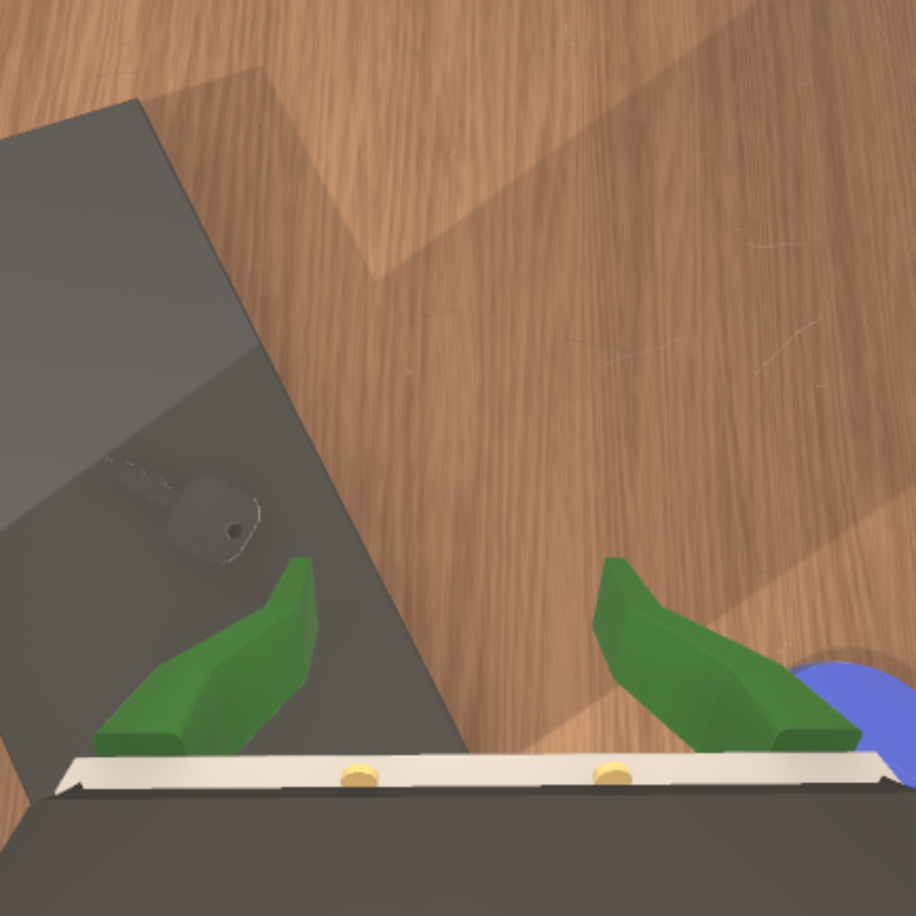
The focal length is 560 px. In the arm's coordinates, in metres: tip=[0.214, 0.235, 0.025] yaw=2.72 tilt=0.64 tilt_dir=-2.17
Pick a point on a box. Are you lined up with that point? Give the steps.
Box: at (64, 367)
Going straight down, the gripper lands at: (427, 585)
Gap right in the picture ≈ -0.096 m
Gap up in the picture ≈ 0.055 m
Picture right, in the arm's axes = (cos(yaw), sin(yaw)) = (cos(2.72), sin(2.72)) = (-0.912, 0.409)
Picture up, in the arm's axes = (-sin(yaw), cos(yaw)) = (-0.409, -0.912)
Move = gap right · picture right + gap up · picture up = -0.096 · (-0.912, 0.409) + 0.055 · (-0.409, -0.912) = (0.065, -0.089) m
New position = tip + move = (0.214, 0.235) + (0.065, -0.089) = (0.279, 0.146) m
Length of the move = √(0.065² + (-0.089)²) = 0.110 m
Lined up (within 0.02 m)? 0.110 ≥ 0.02, so no
